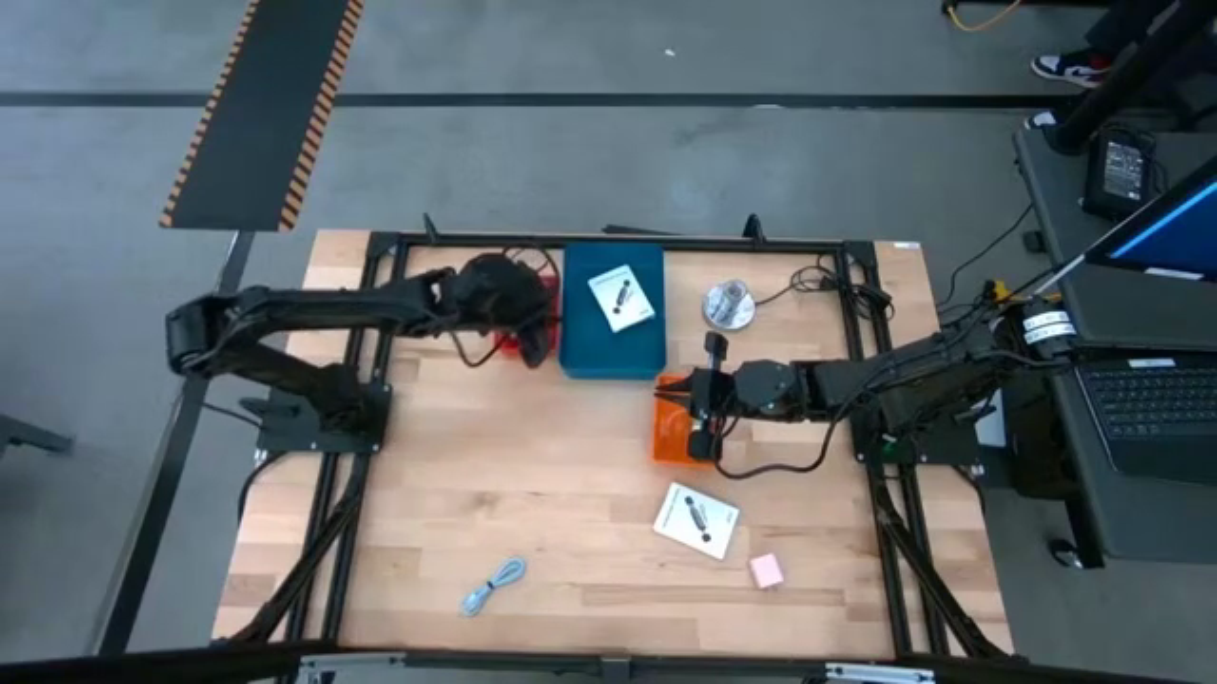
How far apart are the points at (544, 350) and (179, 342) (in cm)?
43.6
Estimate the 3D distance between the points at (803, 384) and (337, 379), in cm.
67.5
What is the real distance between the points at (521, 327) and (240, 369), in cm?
36.9
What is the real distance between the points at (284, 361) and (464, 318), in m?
0.249
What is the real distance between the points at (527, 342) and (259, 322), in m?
0.345
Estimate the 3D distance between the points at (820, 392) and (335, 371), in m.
0.704
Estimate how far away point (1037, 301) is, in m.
0.708
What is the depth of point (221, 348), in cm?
67.8
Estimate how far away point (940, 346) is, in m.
0.714
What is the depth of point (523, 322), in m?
0.908
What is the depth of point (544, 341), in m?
0.873
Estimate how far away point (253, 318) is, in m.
0.680
